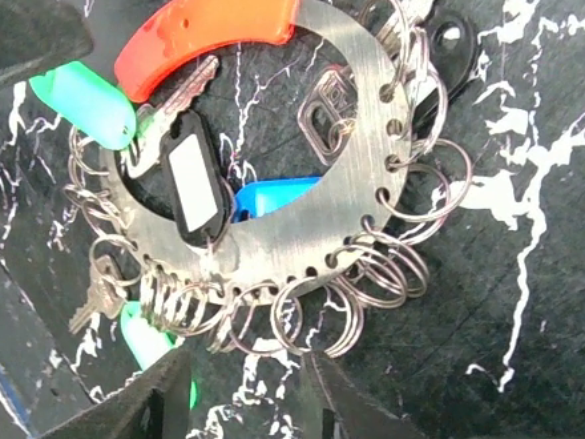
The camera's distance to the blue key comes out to seventeen centimetres.
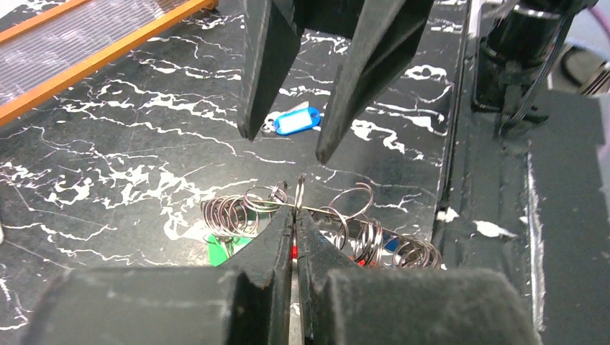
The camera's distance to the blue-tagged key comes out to thirty-two centimetres.
